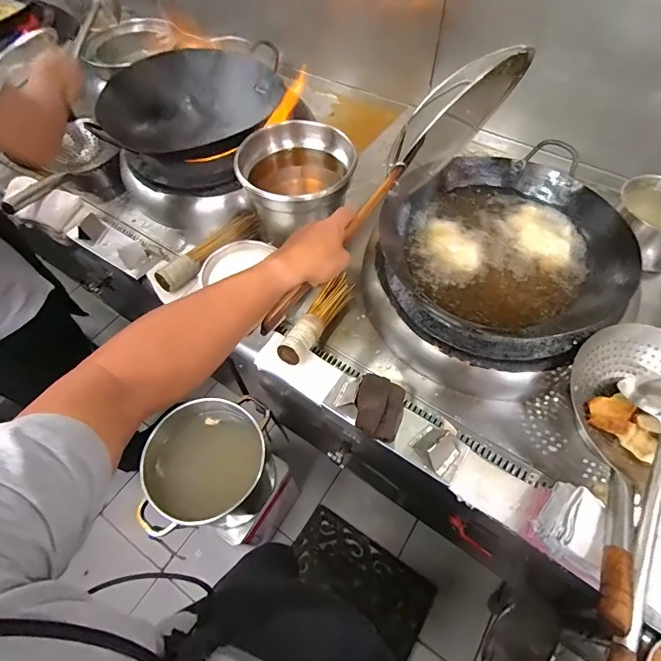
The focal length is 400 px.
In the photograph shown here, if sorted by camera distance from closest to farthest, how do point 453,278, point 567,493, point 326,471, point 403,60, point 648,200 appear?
point 567,493, point 453,278, point 648,200, point 403,60, point 326,471

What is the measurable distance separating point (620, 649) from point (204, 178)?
44.89 inches

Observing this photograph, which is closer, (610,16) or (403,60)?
(610,16)

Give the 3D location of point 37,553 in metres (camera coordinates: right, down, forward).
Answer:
(-0.167, 0.128, 0.227)

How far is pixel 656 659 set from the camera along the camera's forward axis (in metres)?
0.493

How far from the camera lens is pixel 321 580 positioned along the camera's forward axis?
121.3cm

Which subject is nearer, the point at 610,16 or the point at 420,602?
the point at 610,16

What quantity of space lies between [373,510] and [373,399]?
84.9 centimetres

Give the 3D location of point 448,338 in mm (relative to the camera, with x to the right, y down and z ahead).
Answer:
(214, 15, 719)

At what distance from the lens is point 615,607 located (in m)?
0.458

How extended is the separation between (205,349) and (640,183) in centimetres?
101.0

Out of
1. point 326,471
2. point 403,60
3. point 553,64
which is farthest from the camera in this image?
point 326,471

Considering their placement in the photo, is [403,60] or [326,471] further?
[326,471]

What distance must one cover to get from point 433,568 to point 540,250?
3.325 feet

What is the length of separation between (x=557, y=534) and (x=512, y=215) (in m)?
0.572

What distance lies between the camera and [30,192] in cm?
97.6

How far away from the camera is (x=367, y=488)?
1364 millimetres

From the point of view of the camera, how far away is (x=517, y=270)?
73.0 centimetres

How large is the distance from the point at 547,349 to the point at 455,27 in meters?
0.857

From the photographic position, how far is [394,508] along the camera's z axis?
4.350ft

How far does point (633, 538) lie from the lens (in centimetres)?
53.2

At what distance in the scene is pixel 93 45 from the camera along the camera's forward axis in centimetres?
121.9

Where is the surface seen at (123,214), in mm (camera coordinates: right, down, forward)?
(-560, -314, 1071)
